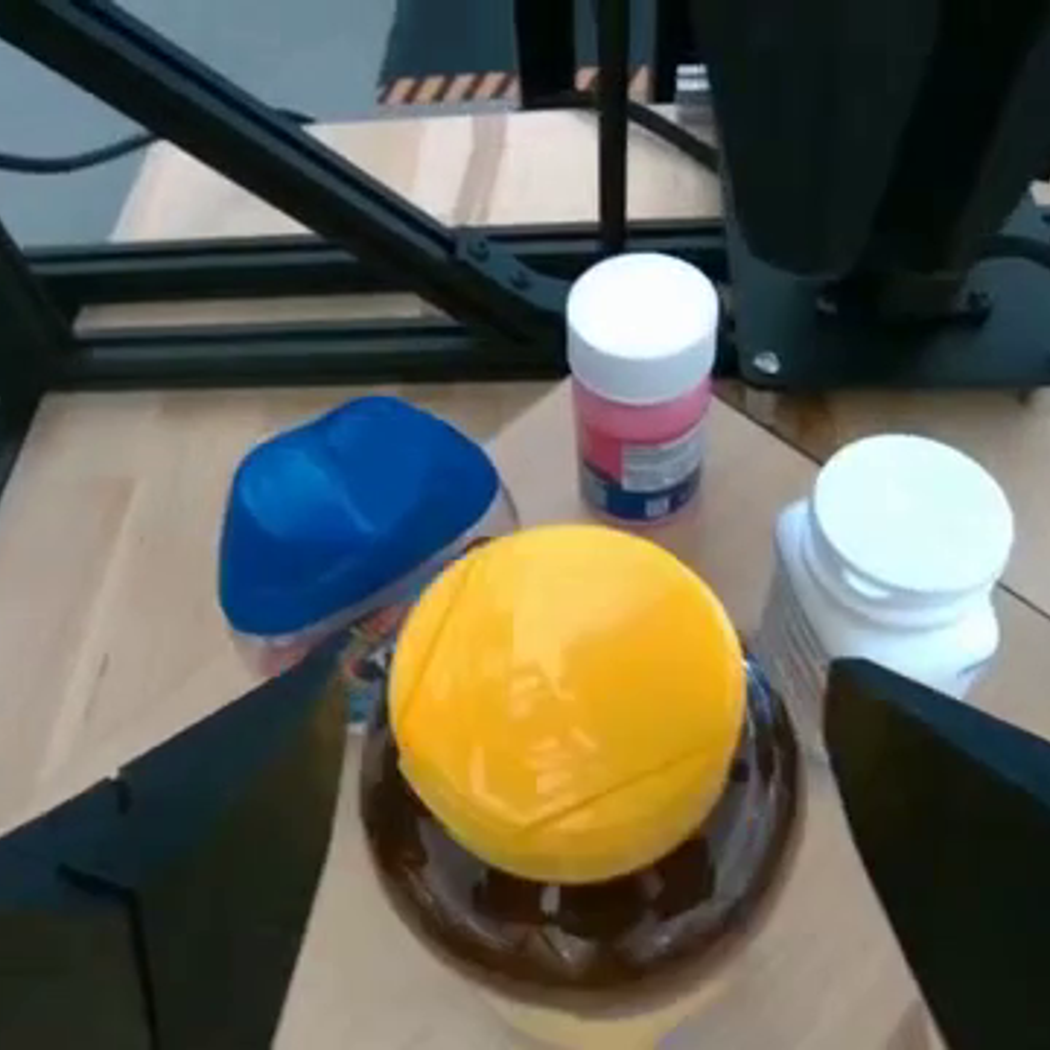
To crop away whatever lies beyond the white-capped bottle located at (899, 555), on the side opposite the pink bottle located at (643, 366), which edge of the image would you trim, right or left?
right
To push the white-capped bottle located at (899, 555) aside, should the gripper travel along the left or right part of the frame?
right
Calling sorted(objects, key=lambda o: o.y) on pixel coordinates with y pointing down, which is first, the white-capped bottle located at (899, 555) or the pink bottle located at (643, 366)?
the pink bottle
